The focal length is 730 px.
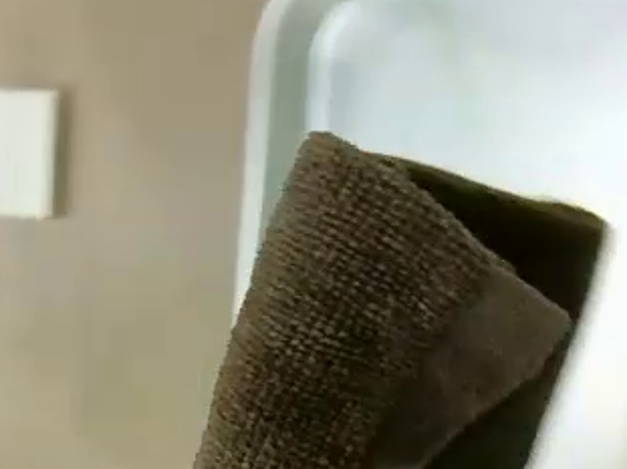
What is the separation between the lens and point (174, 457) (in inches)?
18.08

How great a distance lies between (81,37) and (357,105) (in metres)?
0.308

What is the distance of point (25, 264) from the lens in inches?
25.06

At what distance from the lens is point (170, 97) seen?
1.542ft

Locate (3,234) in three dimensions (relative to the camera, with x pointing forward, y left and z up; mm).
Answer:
(672, 299, 5)

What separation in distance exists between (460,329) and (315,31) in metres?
0.280

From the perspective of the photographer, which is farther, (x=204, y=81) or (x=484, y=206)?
(x=204, y=81)

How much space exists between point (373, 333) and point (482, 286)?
19 millimetres

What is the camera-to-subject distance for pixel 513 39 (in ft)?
0.968

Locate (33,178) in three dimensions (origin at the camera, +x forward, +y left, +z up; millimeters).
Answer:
(576, 228, 51)

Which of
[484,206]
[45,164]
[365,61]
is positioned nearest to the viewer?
[484,206]

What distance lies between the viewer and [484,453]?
134mm

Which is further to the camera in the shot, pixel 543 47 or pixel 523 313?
pixel 543 47

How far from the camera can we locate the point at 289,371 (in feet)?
0.357

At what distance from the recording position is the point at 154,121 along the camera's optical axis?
1.592ft

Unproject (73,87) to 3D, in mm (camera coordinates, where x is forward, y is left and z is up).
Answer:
(570, 190, 123)

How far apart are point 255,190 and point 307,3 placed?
98mm

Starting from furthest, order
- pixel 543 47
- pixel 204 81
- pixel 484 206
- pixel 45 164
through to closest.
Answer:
pixel 45 164 > pixel 204 81 > pixel 543 47 > pixel 484 206

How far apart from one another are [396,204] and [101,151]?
46.3cm

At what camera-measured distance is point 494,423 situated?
5.25 inches

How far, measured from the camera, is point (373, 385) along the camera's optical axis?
0.360ft

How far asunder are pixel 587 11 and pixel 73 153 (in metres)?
0.421

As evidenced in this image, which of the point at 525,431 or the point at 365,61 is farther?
the point at 365,61
